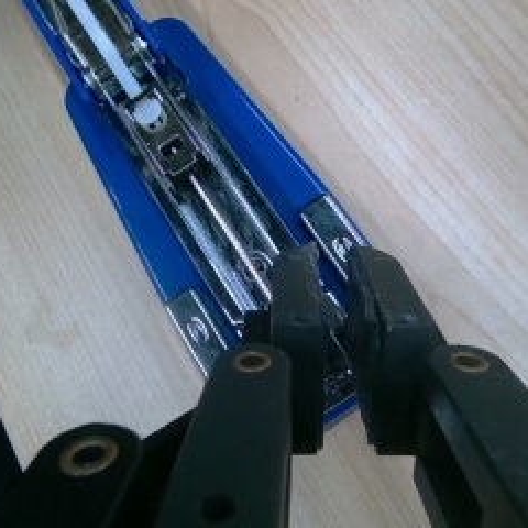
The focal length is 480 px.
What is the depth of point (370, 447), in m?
0.127
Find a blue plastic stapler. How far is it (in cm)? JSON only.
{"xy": [221, 199], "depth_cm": 12.4}
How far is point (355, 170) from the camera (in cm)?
14.4
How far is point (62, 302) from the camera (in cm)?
15.0
